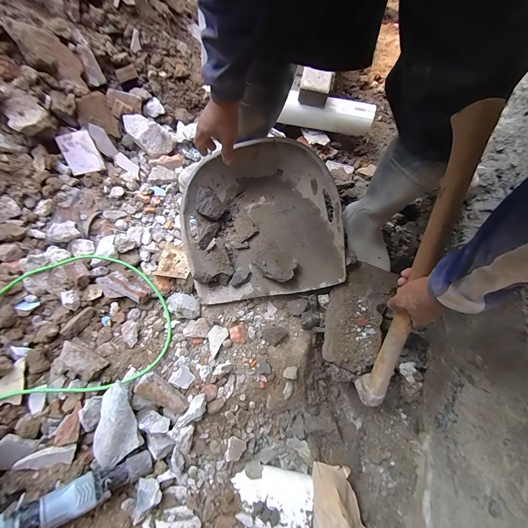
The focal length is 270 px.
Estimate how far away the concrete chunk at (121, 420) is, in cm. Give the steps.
Opposite edges: (119, 381), (101, 469)
True size ≈ 17.8 cm
Size in the image = √((119 - 101)² + (469 - 381)²) = 90 px
Distance = focal length · true size / size in the image = 270 · 17.8 / 90 = 53.4 cm
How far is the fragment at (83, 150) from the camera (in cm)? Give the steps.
Opposite edges: (70, 132), (90, 172)
True size ≈ 12.9 cm
Size in the image = √((90 - 70)² + (172 - 132)²) = 45 px
Distance = focal length · true size / size in the image = 270 · 12.9 / 45 = 77.4 cm
